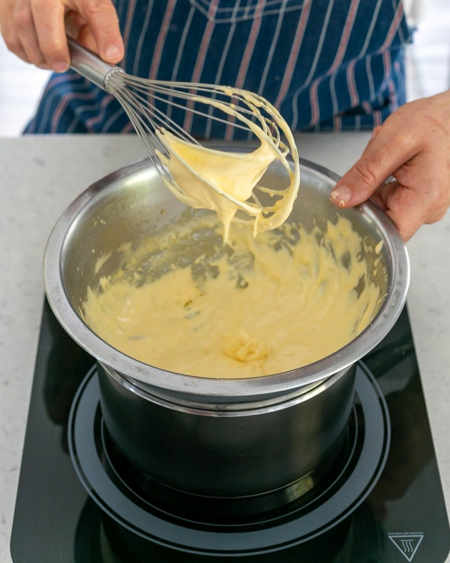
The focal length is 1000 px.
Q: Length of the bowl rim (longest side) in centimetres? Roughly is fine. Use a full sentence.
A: The longest visible dimension of the bowl rim is 21 cm.
